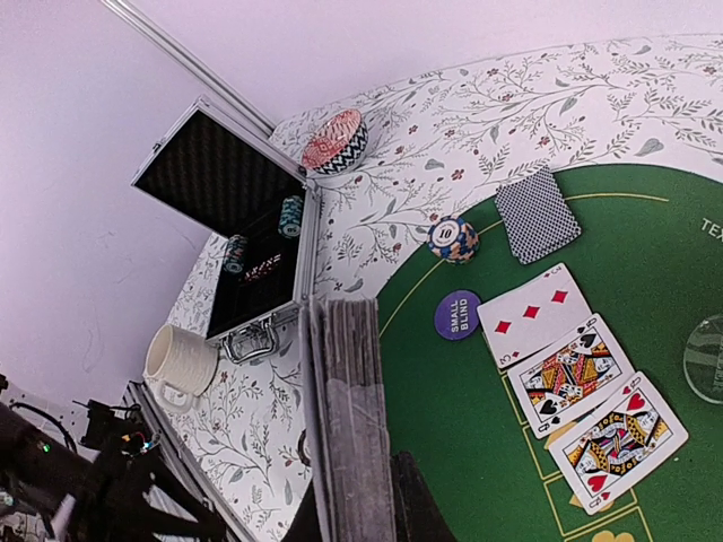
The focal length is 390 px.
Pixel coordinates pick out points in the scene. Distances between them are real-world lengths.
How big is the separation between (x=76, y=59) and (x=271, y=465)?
90.0 centimetres

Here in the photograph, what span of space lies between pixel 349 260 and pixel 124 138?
646mm

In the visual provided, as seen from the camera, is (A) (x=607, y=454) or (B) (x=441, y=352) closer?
(A) (x=607, y=454)

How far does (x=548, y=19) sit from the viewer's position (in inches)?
15.33

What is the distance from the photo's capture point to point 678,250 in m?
0.227

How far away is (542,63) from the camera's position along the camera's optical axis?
0.422 metres

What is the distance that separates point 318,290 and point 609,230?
0.340m

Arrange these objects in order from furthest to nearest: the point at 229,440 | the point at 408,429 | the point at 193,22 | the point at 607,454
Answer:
the point at 193,22 > the point at 229,440 > the point at 408,429 > the point at 607,454

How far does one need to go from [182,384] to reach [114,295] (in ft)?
1.299

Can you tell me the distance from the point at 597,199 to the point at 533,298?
11.0 centimetres

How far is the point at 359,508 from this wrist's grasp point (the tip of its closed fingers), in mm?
34

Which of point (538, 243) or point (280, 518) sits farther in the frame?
point (280, 518)

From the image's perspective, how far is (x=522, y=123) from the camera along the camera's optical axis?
0.397 meters

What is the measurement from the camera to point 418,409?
12.34 inches

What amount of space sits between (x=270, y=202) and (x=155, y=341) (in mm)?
296

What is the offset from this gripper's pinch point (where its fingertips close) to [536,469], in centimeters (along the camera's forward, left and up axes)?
(13.5, -12.0, -8.9)

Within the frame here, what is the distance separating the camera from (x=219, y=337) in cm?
52.7

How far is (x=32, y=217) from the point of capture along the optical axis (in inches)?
23.67

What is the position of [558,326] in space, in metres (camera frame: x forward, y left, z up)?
(0.268, -0.150, -0.045)

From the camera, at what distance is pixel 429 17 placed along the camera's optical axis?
1.565ft

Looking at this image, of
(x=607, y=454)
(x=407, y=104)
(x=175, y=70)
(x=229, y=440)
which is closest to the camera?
(x=607, y=454)

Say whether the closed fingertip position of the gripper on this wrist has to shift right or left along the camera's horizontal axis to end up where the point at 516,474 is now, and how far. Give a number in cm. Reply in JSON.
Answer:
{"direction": "right", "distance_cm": 10.8}

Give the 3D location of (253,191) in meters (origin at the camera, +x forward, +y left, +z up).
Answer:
(0.584, 0.173, 0.122)

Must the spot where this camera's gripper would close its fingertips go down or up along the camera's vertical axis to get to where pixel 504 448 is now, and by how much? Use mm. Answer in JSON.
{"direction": "down", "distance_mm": 81}

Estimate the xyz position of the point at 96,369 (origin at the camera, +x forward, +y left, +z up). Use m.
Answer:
(0.729, 0.622, -0.236)

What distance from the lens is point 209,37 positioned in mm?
700

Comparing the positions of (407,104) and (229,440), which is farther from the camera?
(407,104)
